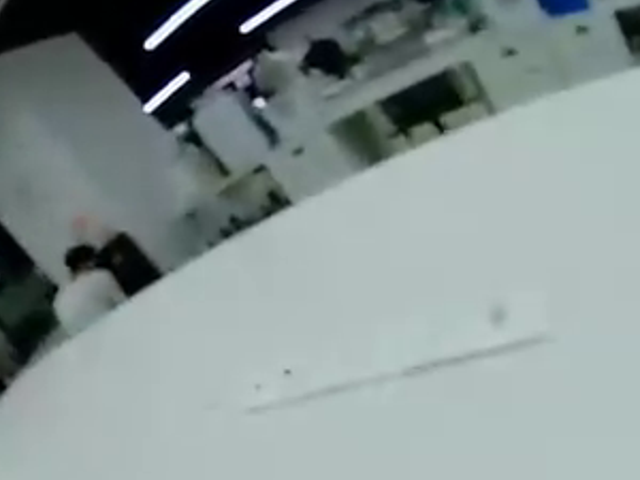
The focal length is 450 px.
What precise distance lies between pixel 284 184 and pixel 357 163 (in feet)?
1.308

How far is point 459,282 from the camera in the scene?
0.403m

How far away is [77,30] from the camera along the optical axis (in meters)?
3.029

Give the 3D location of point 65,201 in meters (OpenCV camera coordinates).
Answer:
(-1.582, -0.333, 2.548)

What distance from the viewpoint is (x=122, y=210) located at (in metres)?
2.600

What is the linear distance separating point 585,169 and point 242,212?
2.743m

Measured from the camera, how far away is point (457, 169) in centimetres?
66.4

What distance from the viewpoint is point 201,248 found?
2.942 metres

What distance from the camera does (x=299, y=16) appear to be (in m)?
6.184

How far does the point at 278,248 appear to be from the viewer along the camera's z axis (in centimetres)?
81.9

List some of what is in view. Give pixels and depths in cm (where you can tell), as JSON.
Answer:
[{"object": "template", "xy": [397, 357], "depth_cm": 35.4}, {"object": "table", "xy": [632, 378]}]

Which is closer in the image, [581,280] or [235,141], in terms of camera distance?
[581,280]

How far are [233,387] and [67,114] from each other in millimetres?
2786

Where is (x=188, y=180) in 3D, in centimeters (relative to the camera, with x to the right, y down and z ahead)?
(-73.9, -37.1, 253.9)

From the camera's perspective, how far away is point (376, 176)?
876mm

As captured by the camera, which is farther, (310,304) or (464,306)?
(310,304)

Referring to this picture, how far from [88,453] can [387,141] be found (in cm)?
289.4

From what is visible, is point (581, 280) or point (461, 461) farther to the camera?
point (581, 280)
